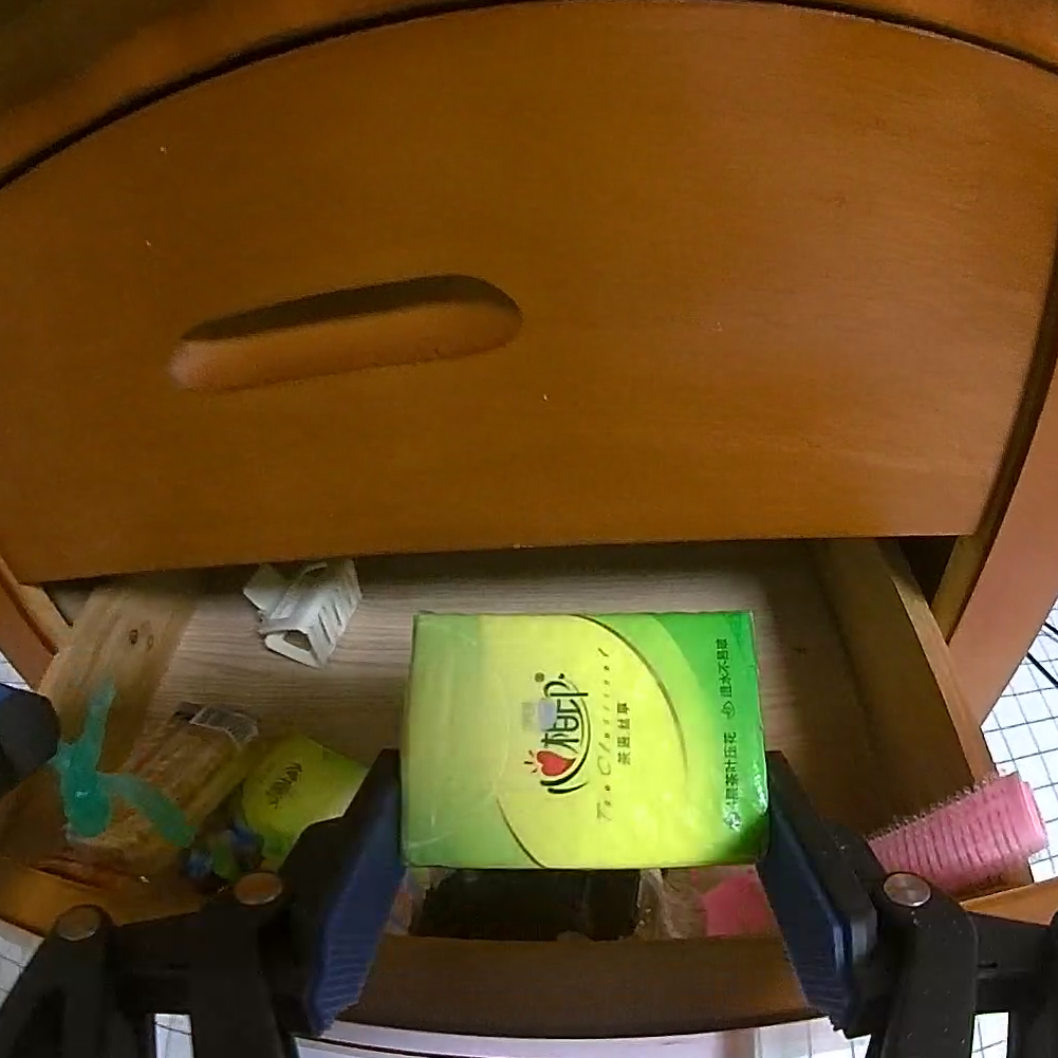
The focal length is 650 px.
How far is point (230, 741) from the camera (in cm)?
21.6
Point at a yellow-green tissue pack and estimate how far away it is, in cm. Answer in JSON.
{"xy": [559, 739], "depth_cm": 10.5}
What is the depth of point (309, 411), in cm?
16.4
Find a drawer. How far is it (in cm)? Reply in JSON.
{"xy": [582, 271], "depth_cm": 13.8}
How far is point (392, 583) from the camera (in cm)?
33.8
